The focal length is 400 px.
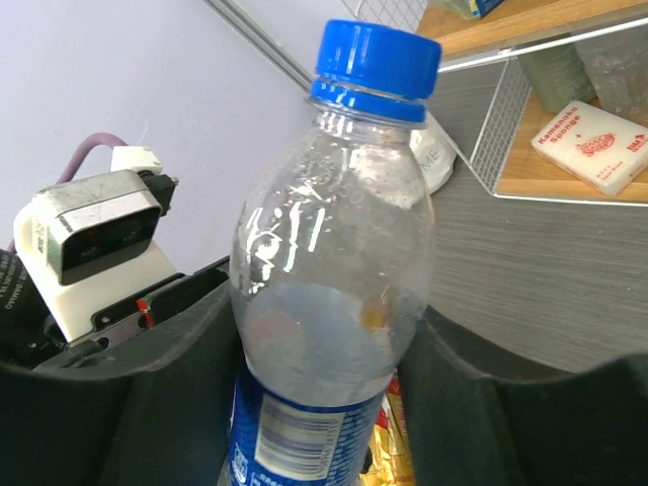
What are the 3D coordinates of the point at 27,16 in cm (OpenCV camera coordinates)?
(-47.1, -35.7, 62.2)

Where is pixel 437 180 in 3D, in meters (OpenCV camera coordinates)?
(0.161, -0.089, 0.569)

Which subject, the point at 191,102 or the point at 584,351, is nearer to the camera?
the point at 584,351

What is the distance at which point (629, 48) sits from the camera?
1.179 ft

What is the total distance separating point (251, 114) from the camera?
88.9cm

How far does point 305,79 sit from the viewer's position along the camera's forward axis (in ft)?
3.098

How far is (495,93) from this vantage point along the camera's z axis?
488 mm

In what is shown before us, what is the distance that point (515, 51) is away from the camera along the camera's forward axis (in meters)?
0.300

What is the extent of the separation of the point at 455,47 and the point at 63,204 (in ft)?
1.028

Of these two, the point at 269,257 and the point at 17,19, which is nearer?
the point at 269,257

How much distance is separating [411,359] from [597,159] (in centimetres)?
42.4

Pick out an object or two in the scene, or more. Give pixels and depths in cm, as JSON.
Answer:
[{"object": "blue cap", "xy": [375, 63], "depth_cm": 8.3}]

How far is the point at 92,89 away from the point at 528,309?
767 millimetres

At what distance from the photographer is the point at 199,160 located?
32.75 inches

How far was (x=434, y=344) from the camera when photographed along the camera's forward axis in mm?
87

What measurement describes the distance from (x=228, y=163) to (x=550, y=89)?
0.631m

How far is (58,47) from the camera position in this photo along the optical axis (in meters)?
0.651

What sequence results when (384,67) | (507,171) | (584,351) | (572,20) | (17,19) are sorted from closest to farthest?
1. (384,67)
2. (572,20)
3. (584,351)
4. (507,171)
5. (17,19)
